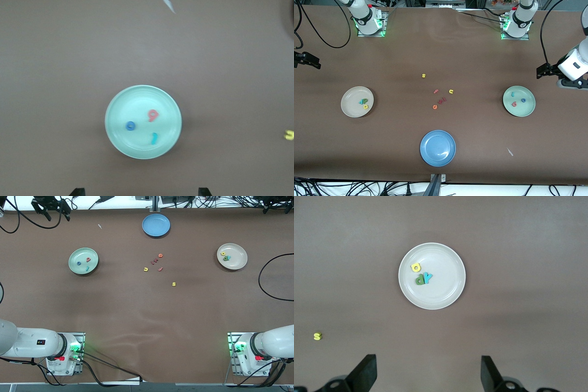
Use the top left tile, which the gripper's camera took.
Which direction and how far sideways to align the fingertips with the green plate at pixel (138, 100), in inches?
Close to 1.3 in left.
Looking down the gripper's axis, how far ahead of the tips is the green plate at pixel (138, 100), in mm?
352 mm forward.
